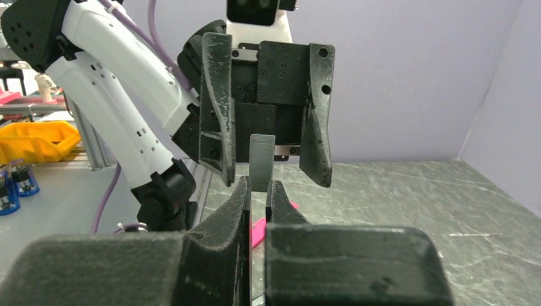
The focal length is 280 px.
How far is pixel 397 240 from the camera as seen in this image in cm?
3.3

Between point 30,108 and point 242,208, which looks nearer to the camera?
point 242,208

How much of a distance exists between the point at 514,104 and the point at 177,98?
2.452 ft

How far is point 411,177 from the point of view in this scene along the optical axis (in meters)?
0.701

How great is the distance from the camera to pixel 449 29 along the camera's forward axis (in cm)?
64.3

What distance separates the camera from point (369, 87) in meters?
0.694

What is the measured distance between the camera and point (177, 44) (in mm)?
617

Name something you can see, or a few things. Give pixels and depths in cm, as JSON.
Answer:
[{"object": "staples", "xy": [261, 160], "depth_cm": 14.3}]

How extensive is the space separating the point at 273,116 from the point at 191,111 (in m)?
0.138

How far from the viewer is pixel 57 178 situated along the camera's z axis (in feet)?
2.231

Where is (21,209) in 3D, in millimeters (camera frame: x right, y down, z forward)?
(-534, 121, 576)

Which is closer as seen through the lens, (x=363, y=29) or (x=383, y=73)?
(x=363, y=29)

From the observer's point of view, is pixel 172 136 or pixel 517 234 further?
pixel 517 234

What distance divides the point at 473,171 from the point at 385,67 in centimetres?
37.6

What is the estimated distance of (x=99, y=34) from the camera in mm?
318

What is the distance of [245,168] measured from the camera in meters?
0.727

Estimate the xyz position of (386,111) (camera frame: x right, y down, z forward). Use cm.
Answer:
(29.2, -10.5, 72.9)

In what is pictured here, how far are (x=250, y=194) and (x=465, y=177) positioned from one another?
0.770 metres
